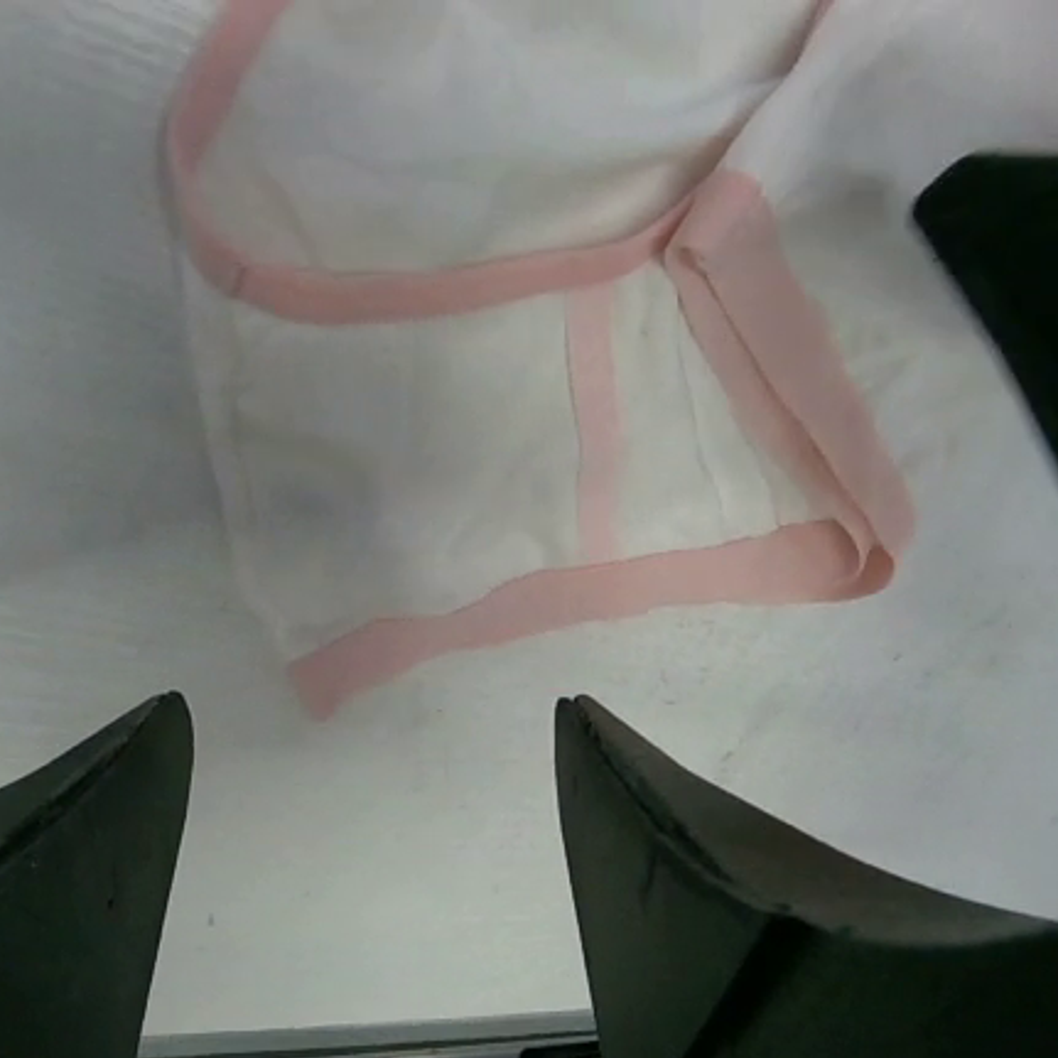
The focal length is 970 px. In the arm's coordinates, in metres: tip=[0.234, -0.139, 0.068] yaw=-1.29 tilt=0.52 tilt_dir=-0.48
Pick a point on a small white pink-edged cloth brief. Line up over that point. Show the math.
Small white pink-edged cloth brief: pixel (578, 330)
Where the gripper would land: (283, 555)
Gap right in the image ≈ 0.064 m
Gap up in the image ≈ 0.040 m
Image right, in the arm's axes = (cos(yaw), sin(yaw)) = (cos(-1.29), sin(-1.29)) = (0.277, -0.961)
Image up, in the arm's axes = (-sin(yaw), cos(yaw)) = (0.961, 0.277)
Move = gap right × image right + gap up × image up = 0.064 × (0.277, -0.961) + 0.040 × (0.961, 0.277) = (0.056, -0.050) m
New position = tip + move = (0.234, -0.139) + (0.056, -0.050) = (0.290, -0.189) m
Length of the move = √(0.056² + (-0.050)²) = 0.075 m
Lined up already (within 0.02 m)? 0.075 ≥ 0.02, so no
